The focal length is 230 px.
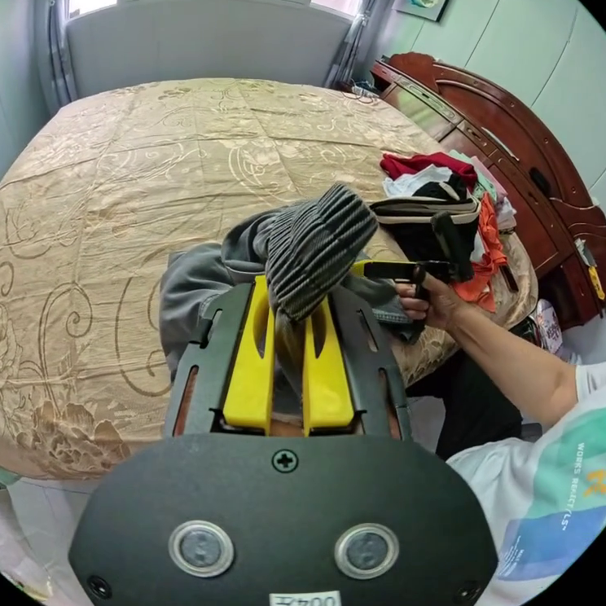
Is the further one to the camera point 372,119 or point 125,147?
point 372,119

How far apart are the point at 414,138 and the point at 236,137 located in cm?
111.3

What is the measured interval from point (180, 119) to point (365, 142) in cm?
82.5

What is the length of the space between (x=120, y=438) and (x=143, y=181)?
24.13 inches

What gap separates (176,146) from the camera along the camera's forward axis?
55.9 centimetres

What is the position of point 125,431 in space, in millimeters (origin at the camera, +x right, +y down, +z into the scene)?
(-280, 218, 270)

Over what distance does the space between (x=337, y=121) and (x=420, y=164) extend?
20.61 inches

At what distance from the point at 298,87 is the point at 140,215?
4.632 ft

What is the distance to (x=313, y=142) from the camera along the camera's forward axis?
2.517 ft

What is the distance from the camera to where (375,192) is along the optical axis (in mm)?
730

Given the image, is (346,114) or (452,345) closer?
(452,345)

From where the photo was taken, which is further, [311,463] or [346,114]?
[346,114]

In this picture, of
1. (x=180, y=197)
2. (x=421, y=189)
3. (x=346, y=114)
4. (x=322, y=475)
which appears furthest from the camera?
(x=346, y=114)

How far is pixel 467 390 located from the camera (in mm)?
513

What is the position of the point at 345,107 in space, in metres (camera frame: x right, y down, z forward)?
(0.298, -1.204, 1.099)

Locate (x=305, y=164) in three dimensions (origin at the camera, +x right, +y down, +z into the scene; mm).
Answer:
(16, -461, 684)

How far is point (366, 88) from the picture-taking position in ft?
4.672

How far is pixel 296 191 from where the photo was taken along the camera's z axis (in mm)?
603

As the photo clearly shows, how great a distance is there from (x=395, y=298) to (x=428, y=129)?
1.439 m

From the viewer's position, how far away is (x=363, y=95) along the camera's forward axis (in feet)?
4.293

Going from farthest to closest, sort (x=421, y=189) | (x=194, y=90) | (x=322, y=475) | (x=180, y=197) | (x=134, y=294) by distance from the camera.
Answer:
(x=194, y=90) → (x=421, y=189) → (x=180, y=197) → (x=134, y=294) → (x=322, y=475)

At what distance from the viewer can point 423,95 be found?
1075 millimetres

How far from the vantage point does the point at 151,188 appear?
0.470m
